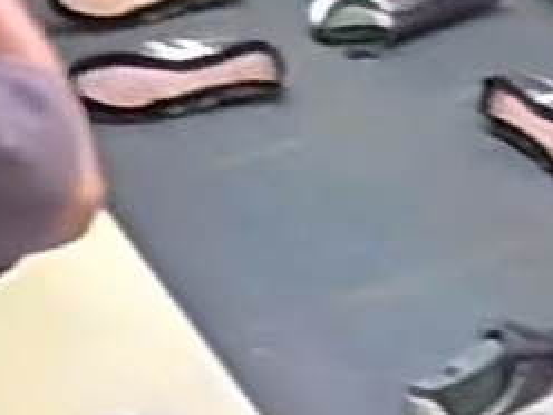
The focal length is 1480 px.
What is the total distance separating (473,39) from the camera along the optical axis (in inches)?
83.81

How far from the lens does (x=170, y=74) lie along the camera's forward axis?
203.1 cm

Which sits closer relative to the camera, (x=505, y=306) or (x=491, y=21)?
(x=505, y=306)

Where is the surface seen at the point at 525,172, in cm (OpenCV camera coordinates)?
(30.2, -4.2, 178.2)

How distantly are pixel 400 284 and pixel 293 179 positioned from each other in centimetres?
28.7

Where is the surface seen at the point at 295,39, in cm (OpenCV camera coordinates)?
(2.9, -25.2, 223.3)

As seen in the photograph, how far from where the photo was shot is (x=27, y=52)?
105.4 centimetres

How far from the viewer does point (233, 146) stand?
6.346ft

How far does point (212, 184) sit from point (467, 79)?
15.72 inches

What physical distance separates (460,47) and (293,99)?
274mm

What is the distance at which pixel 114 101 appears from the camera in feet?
6.584

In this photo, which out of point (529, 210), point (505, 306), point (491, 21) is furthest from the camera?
point (491, 21)

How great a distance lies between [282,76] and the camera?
206.8 cm

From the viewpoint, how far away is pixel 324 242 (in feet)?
5.656

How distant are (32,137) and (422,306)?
0.714 m

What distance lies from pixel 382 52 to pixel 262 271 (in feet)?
1.954

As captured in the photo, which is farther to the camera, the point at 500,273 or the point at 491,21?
the point at 491,21

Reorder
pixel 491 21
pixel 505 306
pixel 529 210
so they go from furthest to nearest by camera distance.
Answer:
pixel 491 21, pixel 529 210, pixel 505 306

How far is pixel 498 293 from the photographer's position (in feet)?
5.143

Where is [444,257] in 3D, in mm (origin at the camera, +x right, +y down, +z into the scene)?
(189, 57, 1654)

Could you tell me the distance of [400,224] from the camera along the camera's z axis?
68.46 inches

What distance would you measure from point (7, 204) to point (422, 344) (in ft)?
2.120
